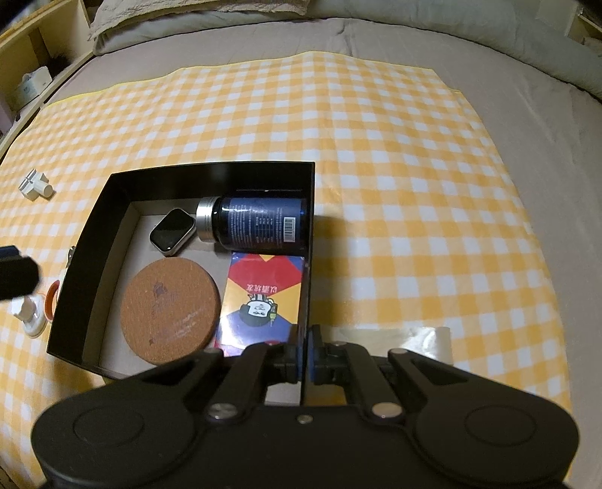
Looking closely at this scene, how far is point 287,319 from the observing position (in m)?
0.186

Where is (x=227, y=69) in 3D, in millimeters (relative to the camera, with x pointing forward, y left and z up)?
(403, 141, 337)

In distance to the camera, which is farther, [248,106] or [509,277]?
[248,106]

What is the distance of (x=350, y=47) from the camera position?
449 mm

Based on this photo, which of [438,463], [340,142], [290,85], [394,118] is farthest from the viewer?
[290,85]

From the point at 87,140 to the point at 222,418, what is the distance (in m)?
0.518

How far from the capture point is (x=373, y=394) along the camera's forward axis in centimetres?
6.6

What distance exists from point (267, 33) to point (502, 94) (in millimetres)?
546

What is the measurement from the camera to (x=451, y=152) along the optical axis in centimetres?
29.6

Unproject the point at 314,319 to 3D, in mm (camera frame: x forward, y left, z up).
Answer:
(207, -6, -46)

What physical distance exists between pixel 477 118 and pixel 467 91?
0.095 metres

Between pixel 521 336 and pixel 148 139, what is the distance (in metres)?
0.500

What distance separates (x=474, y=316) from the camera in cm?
20.4

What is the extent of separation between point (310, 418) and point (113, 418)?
4.9cm

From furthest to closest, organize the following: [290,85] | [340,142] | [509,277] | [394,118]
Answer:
[290,85], [394,118], [340,142], [509,277]

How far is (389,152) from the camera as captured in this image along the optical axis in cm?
28.7

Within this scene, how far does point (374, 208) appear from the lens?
0.826 feet

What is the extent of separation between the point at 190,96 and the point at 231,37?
1.016 ft

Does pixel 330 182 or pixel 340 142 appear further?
pixel 340 142

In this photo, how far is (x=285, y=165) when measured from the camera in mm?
197

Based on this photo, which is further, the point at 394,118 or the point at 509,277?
the point at 394,118

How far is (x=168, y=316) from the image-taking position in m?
0.196

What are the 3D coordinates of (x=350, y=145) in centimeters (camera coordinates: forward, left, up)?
(28.9, -4.9, 12.5)
